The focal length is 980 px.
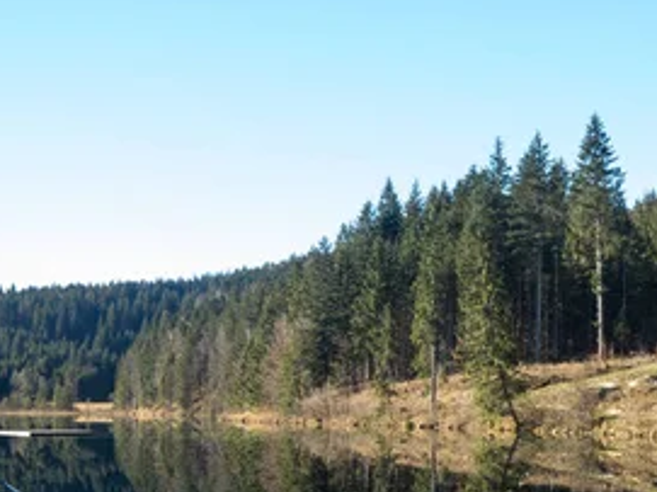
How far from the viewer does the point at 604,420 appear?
215 feet

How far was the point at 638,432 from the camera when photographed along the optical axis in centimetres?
6135

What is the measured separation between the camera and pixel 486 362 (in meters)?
70.3

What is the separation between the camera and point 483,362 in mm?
70573

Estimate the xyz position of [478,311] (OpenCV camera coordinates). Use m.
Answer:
(11.13, 4.83, 71.94)

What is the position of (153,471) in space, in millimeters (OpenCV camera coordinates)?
(-10339, 13483, 59328)

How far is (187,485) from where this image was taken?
1955 inches

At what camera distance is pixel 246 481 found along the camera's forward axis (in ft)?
162

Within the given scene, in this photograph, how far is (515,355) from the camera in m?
69.8

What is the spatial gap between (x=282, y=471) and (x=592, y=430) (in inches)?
969

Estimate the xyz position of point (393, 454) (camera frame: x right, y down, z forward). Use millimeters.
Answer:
(4050, 12898, 60116)

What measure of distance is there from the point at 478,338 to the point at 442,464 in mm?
20459

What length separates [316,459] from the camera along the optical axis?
194ft

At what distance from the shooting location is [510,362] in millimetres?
69323

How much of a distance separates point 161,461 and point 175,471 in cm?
885
